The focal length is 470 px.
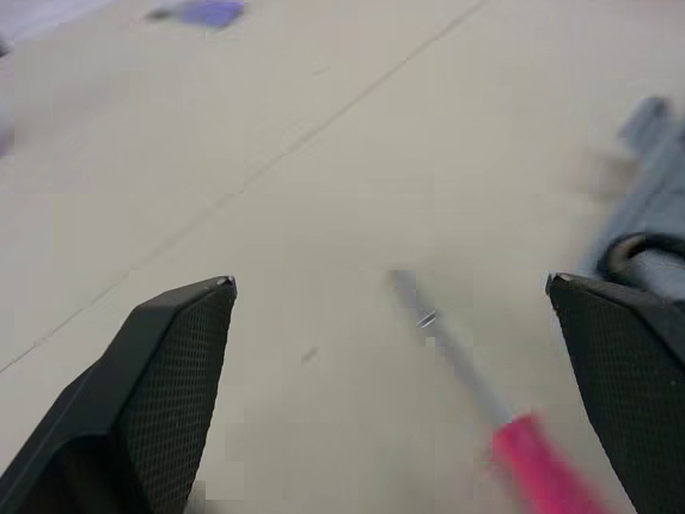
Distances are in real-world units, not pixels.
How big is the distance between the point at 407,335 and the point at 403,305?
1.6cm

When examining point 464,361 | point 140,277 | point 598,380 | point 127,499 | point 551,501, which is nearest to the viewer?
point 127,499

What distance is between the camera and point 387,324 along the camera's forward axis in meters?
0.21

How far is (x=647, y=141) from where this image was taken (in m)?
0.23

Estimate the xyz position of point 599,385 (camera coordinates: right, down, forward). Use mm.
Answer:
(46, 23, 82)

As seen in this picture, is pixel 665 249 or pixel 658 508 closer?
pixel 658 508

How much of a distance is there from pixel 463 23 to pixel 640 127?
0.649 feet

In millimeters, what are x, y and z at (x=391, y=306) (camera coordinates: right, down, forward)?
(22, 23, 213)

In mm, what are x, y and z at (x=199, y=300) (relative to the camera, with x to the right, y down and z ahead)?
(-26, 8, 84)

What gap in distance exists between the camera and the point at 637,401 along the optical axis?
0.233 ft

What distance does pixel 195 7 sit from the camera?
519 millimetres

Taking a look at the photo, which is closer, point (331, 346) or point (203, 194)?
point (331, 346)

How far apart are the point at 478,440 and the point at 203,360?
0.386ft

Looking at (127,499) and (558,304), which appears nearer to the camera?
(127,499)

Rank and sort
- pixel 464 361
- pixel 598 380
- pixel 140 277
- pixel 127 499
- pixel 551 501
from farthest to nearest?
1. pixel 140 277
2. pixel 464 361
3. pixel 551 501
4. pixel 598 380
5. pixel 127 499

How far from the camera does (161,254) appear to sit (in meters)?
0.27

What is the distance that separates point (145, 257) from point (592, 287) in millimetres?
241

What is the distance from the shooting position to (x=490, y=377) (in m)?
0.18

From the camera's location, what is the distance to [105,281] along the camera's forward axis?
10.32 inches

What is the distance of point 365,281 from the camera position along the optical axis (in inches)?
8.89

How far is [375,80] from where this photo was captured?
1.132 feet

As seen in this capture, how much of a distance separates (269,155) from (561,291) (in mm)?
242

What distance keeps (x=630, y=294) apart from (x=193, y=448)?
80 millimetres
